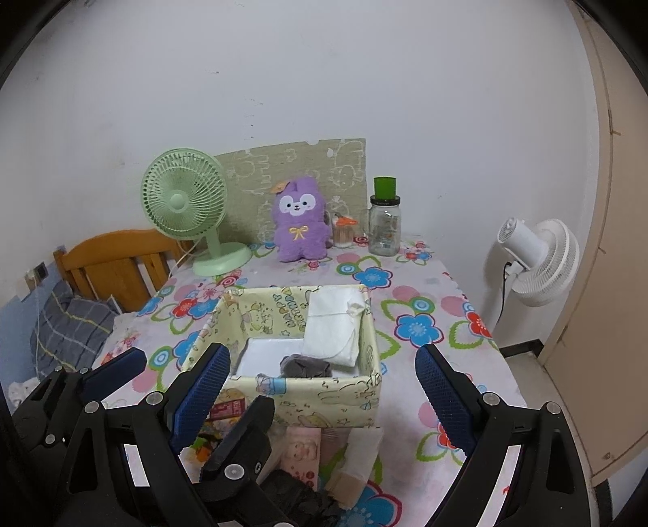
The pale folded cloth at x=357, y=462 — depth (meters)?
approximately 0.203 meters
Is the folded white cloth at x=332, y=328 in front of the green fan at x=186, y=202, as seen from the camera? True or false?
true
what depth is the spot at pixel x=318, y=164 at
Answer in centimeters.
approximately 63.9 centimeters
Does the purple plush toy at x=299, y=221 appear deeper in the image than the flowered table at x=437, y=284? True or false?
true
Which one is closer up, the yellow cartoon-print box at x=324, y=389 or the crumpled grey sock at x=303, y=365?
the yellow cartoon-print box
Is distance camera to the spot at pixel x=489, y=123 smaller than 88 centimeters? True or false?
true
